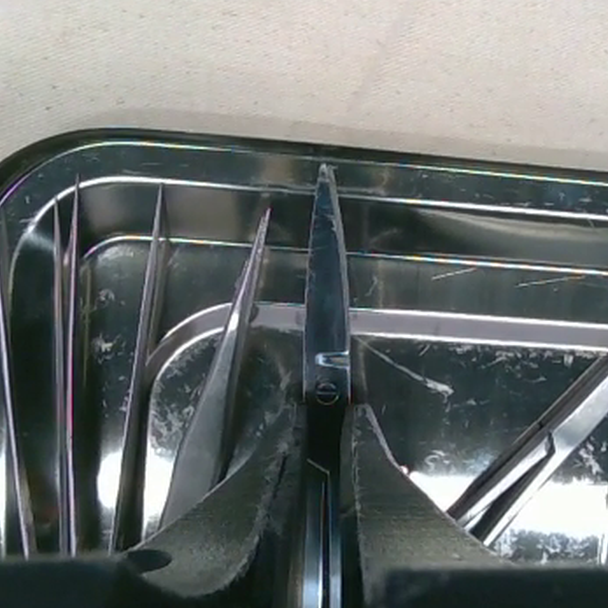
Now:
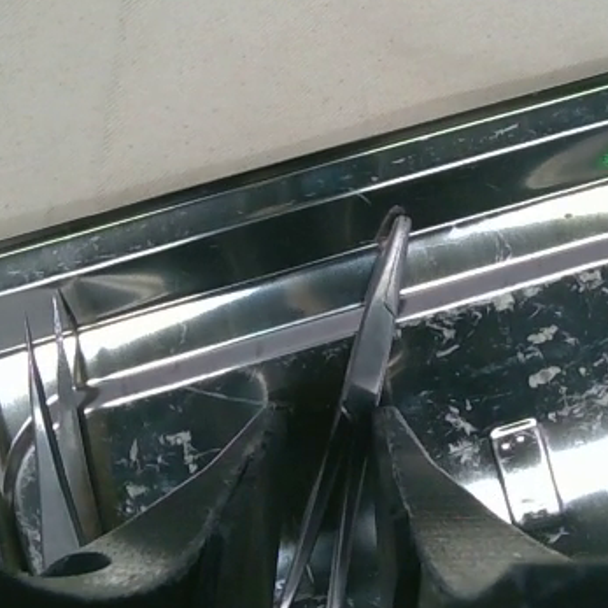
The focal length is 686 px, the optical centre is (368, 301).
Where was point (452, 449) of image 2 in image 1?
[574, 482]
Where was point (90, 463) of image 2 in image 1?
[239, 377]
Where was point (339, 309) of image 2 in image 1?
[524, 319]
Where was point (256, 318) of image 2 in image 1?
[446, 298]
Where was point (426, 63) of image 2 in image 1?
out of view
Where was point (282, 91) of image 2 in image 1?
[556, 97]
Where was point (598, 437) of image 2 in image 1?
out of view
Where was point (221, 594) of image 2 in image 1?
on the gripper
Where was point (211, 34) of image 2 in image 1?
[512, 16]
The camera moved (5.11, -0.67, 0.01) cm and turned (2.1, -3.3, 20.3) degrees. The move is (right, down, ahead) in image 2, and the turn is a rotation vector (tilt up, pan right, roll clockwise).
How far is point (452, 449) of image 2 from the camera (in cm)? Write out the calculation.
Same point in image 1: (574, 482)
Lens distortion: small
With the camera's turn undone = (574, 482) rotated by (-2.1, 3.3, -20.3) degrees = (676, 420)
Disparity in x = 676 - 452 = 224 px
Pixels from centre = 676 - 368 = 308 px
Depth = (focal length * move right - pixels from centre * move ahead) / disparity = (686 * 5.11 - 308 * 0.01) / 224 = (3505.46 - 3.08) / 224 = 3502.38 / 224 = 15.6 cm
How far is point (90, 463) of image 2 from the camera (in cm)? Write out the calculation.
Same point in image 1: (239, 377)
Lens distortion: small
With the camera's turn undone = (239, 377) rotated by (-2.1, 3.3, -20.3) degrees = (317, 434)
Disparity in x = 317 - 90 = 227 px
Pixels from centre = 317 - 368 = -51 px
Depth = (focal length * move right - pixels from centre * move ahead) / disparity = (686 * 5.11 - (-51) * 0.01) / 227 = (3505.46 - (-0.51)) / 227 = 3505.97 / 227 = 15.4 cm
